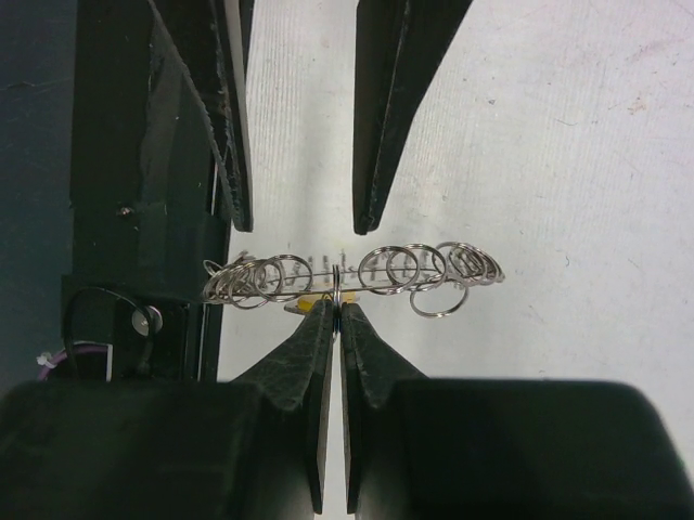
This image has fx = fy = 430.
Q: Is the surface at (18, 49) less than 70 cm from the camera? True or false?
A: true
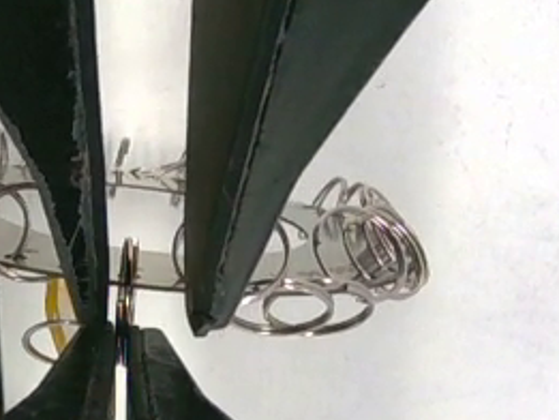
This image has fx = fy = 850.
Q: Is the surface at (262, 185) less than 14 cm from the camera? True or false?
A: true
